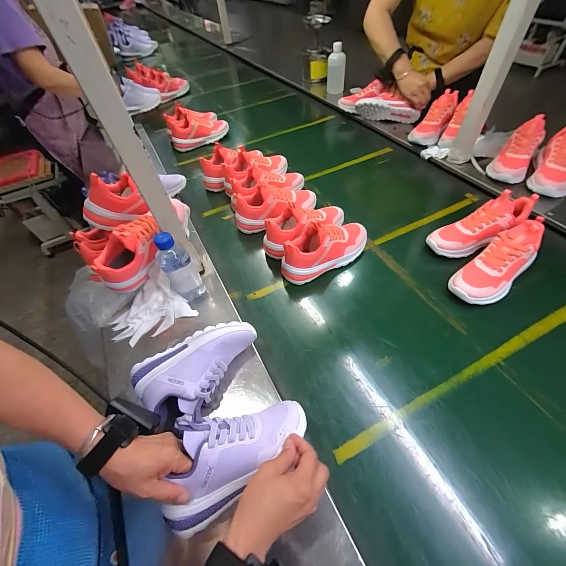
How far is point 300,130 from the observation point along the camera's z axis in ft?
3.690

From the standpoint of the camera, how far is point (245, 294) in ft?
2.083

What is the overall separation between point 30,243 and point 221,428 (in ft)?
6.778

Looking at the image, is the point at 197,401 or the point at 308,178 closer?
the point at 197,401

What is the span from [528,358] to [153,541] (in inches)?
27.53

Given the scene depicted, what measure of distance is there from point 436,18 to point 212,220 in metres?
0.940

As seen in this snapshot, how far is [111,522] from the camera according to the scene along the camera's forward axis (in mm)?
402

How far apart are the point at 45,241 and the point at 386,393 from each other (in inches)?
80.15

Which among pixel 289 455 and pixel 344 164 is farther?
pixel 344 164

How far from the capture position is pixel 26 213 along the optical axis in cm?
152.7

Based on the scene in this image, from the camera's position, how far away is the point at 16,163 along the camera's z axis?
1.458 m

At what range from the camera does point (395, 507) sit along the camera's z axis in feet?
1.272

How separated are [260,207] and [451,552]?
0.704 metres

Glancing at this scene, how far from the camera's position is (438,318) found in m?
0.550

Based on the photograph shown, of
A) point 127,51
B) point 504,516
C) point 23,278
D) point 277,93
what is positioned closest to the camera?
point 504,516

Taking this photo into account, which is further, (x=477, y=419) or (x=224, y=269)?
(x=224, y=269)

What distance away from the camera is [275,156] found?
88.8 cm

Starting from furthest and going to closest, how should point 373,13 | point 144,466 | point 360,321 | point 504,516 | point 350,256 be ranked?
point 373,13 > point 350,256 > point 360,321 > point 504,516 > point 144,466

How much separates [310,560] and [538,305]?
0.608 meters

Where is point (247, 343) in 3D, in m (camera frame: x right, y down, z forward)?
(-0.064, 0.108, 0.490)

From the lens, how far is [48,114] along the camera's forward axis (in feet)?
3.281

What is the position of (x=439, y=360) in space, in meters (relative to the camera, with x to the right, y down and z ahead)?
(0.288, 0.142, 0.503)

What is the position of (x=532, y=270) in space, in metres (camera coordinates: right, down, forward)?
(0.539, -0.028, 0.592)
